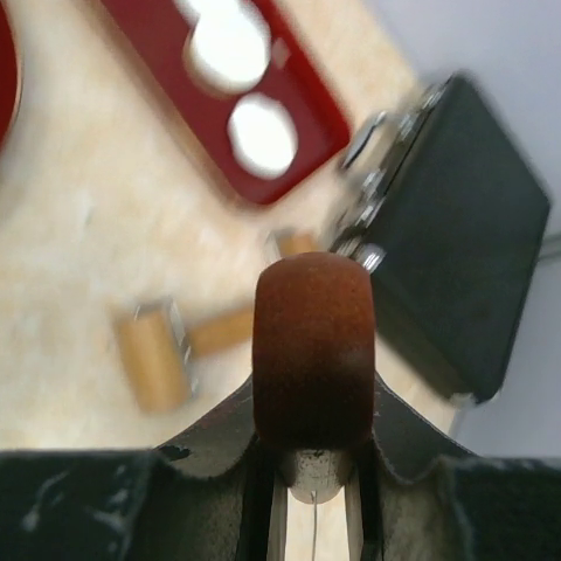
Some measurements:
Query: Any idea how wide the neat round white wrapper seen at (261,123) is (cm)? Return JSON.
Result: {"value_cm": 6.2}
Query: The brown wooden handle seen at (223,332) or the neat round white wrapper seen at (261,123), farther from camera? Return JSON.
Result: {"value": "neat round white wrapper"}
